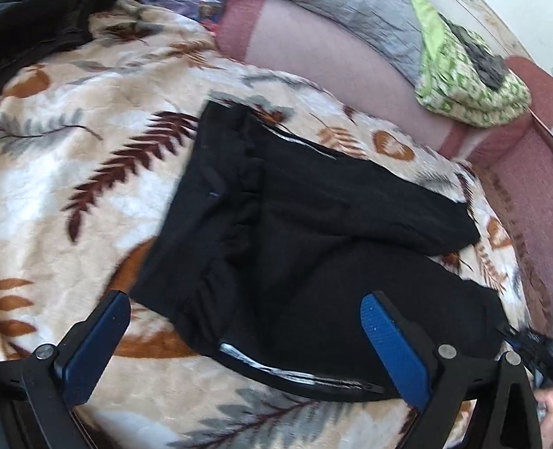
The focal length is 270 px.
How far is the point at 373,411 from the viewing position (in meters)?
0.199

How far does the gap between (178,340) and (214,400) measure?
52mm

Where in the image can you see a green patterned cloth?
(465, 73)

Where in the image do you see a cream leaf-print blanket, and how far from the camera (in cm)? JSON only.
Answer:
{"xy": [60, 163], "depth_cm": 19.7}

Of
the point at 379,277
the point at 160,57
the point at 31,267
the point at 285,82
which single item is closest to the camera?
the point at 31,267

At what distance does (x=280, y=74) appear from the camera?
1.866 feet

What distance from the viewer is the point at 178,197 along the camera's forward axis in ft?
0.801

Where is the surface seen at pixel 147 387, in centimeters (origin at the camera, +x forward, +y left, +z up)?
(14.8, 8.4, -11.4)

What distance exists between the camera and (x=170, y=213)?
23.3 cm

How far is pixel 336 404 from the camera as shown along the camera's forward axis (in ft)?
0.631

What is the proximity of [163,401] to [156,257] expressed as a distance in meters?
0.113

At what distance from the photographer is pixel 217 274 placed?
208 mm

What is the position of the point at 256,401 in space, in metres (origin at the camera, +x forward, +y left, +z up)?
(0.173, 0.011, -0.133)

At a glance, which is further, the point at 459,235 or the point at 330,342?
the point at 459,235

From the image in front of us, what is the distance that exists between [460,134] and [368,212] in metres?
0.669

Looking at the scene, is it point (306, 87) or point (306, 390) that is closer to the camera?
point (306, 390)

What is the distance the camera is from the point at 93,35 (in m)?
0.363

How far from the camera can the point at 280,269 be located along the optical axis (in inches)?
9.22

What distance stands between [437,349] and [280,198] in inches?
8.93
